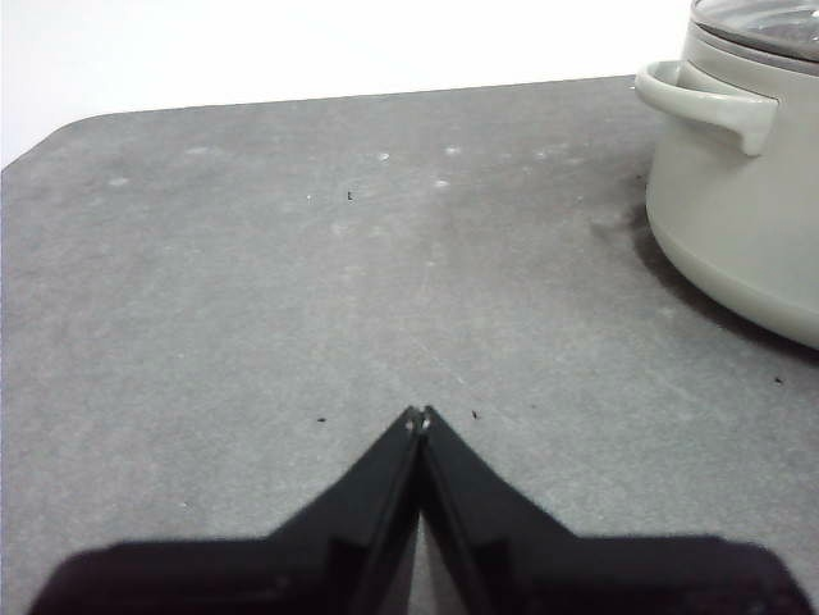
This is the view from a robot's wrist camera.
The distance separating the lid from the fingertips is 14.4 in.
